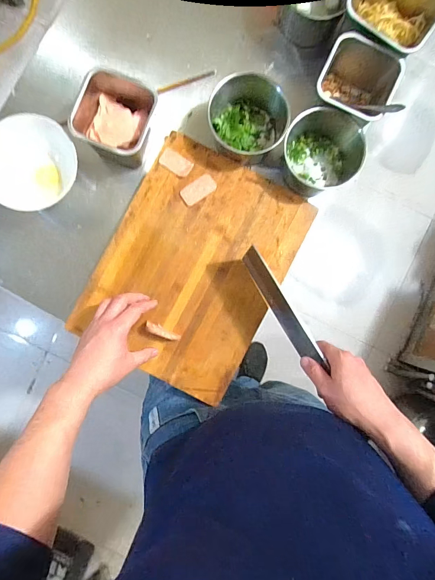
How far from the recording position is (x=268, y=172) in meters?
0.610

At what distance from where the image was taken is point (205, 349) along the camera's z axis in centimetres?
60.0

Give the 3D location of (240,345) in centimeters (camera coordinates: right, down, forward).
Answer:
(4.0, 9.9, 60.2)

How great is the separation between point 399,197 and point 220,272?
122.4 centimetres

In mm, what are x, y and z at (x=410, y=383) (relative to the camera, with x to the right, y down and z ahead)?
(775, 376, 1368)

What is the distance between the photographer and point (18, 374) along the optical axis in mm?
1474

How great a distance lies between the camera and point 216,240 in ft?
1.975

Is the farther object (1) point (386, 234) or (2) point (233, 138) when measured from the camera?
(1) point (386, 234)

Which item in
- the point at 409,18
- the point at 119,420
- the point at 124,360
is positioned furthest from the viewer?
the point at 119,420

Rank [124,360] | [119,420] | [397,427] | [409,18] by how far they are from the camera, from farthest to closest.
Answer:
1. [119,420]
2. [409,18]
3. [124,360]
4. [397,427]

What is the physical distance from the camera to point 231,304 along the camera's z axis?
23.74 inches

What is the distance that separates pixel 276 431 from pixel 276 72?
0.619m

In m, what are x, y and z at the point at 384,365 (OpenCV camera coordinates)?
(0.725, 0.330, 1.478)

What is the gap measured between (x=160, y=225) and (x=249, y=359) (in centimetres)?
92.2

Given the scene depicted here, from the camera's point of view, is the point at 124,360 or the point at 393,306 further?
the point at 393,306

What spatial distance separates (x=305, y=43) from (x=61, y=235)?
0.567 m

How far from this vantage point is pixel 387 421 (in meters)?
0.411

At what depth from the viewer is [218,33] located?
0.632 m

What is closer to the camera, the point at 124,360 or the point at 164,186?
the point at 124,360

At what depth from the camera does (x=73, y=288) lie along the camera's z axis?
0.612 meters

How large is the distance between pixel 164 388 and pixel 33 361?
107.5 centimetres

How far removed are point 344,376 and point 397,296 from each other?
123.9 centimetres

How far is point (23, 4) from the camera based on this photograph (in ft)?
4.625
